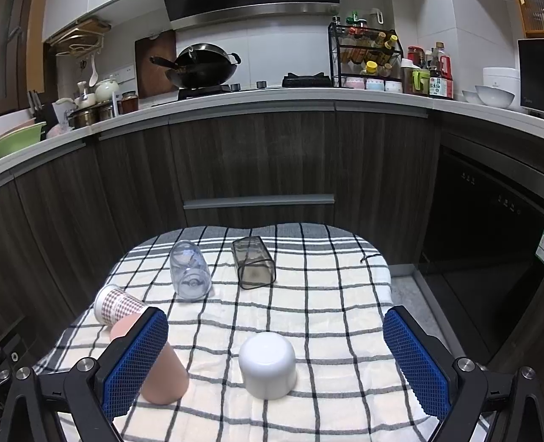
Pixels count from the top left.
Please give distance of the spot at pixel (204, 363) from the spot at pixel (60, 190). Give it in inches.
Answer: 33.4 in
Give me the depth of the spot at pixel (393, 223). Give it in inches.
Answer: 38.8 in
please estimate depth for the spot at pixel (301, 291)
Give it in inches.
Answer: 17.1 in
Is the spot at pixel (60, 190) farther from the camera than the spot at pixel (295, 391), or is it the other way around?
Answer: the spot at pixel (60, 190)
